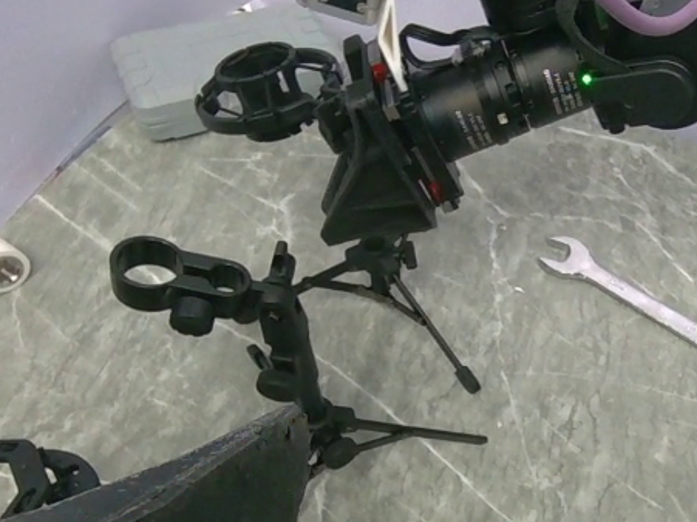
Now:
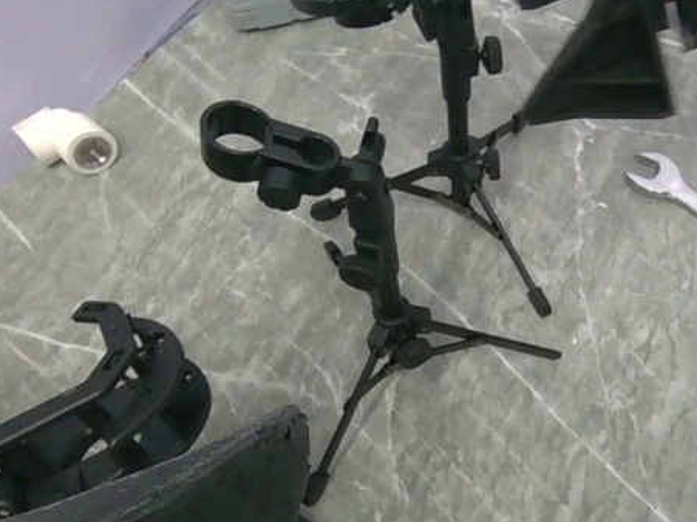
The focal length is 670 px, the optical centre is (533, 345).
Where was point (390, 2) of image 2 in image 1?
[297, 119]
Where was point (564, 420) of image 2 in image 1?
[494, 504]
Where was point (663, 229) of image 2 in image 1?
[578, 308]
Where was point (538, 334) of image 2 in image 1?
[464, 420]
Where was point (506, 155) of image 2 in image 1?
[422, 246]
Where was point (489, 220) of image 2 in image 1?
[411, 307]
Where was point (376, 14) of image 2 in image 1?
[284, 130]
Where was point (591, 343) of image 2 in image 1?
[515, 425]
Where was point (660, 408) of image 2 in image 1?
[586, 483]
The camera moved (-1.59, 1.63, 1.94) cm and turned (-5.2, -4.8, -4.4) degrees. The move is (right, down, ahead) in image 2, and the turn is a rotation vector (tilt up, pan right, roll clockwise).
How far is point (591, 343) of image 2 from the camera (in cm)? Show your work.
Match in image 1: (515, 425)
Lens distortion: small
With the camera's turn undone = (515, 425) rotated by (5.2, 4.8, 4.4) degrees = (567, 364)
Parallax in x = 567 − 591 = -24 px
Pixels from centre = 567 − 533 = 34 px
Depth = (focal length × move right − pixels from centre × move ahead) ÷ parallax = (670 × (-1.59) − 34 × 1.94) ÷ (-24) = (-1065.3 − 65.96) ÷ (-24) = -1131.26 ÷ (-24) = 47.1 cm
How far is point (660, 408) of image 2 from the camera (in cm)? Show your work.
Match in image 1: (586, 483)
Lens distortion: small
With the camera's turn undone = (586, 483) rotated by (5.2, 4.8, 4.4) degrees = (633, 427)
Parallax in x = 633 − 660 = -27 px
Pixels from centre = 633 − 533 = 100 px
Depth = (focal length × move right − pixels from centre × move ahead) ÷ parallax = (670 × (-1.59) − 100 × 1.94) ÷ (-27) = (-1065.3 − 194) ÷ (-27) = -1259.3 ÷ (-27) = 46.6 cm
